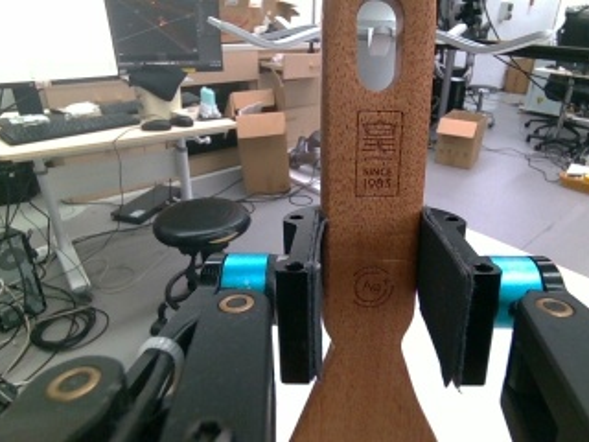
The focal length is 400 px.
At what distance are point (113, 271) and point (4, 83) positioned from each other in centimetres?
82.4

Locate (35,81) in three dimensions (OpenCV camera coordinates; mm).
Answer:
(-923, -500, 1518)

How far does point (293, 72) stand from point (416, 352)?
2507 mm

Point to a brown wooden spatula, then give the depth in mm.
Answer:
(370, 185), 92 mm

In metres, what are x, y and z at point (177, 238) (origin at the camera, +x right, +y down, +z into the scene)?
(-0.356, 0.054, 1.270)

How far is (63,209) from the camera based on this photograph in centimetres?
241.2

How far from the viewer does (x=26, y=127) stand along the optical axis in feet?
4.830

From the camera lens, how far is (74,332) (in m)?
1.509

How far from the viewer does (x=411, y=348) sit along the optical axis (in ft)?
1.825

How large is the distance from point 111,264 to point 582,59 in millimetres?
1975

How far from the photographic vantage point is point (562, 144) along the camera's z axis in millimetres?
3349

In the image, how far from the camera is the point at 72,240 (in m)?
2.113

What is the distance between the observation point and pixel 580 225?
2.187 meters

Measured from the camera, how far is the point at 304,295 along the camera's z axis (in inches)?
2.91

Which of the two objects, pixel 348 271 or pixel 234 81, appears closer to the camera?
pixel 348 271

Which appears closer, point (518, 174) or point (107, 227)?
point (107, 227)

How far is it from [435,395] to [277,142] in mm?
2046

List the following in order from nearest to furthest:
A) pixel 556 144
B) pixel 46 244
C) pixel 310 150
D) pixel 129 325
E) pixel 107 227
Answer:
pixel 129 325
pixel 46 244
pixel 107 227
pixel 310 150
pixel 556 144
